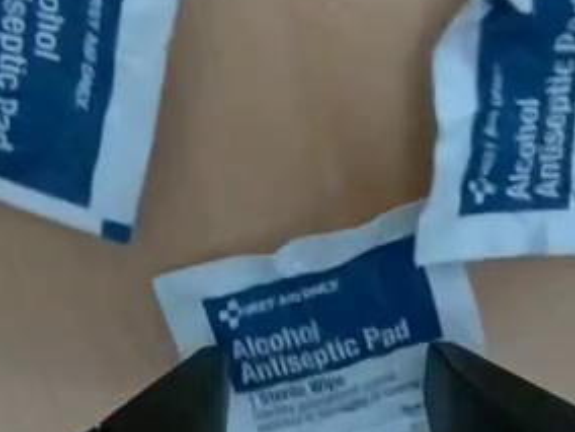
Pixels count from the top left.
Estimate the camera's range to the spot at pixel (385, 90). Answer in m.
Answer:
0.094
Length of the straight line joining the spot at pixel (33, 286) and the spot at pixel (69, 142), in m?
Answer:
0.024
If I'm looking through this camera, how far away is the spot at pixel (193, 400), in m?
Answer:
0.079
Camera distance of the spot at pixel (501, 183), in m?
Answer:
0.098
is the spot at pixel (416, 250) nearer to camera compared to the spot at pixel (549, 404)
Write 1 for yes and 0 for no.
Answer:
0
